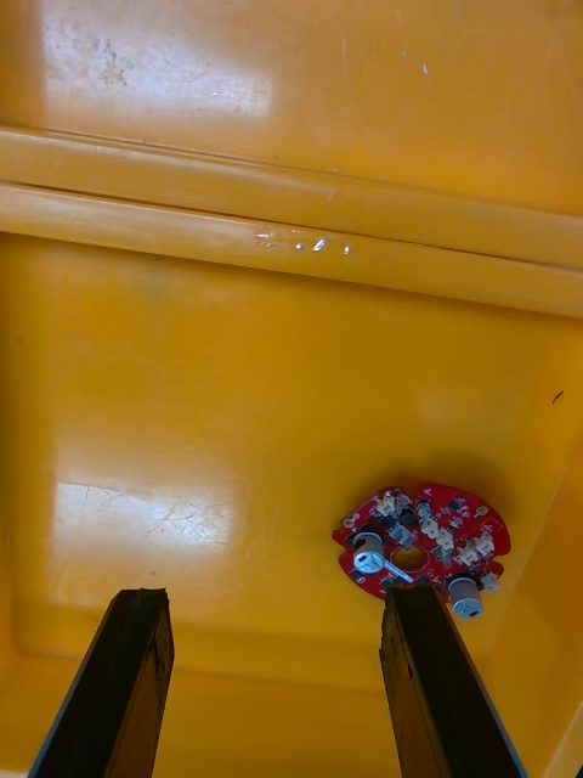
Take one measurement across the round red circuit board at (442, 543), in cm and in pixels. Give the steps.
Physical size ≈ 9.1 cm
Opposite edges: (338, 543), (509, 543)
Size in pixels = 509 - 338 = 171 px
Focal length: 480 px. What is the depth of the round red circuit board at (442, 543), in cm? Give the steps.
Distance = focal length * physical size / size in pixels = 480 * 9.1 / 171 = 25.5 cm
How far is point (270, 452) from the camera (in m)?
0.253
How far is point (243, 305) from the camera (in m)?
0.226
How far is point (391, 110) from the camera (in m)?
0.197
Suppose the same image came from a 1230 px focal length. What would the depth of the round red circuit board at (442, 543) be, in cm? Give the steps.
Distance = focal length * physical size / size in pixels = 1230 * 9.1 / 171 = 65.5 cm
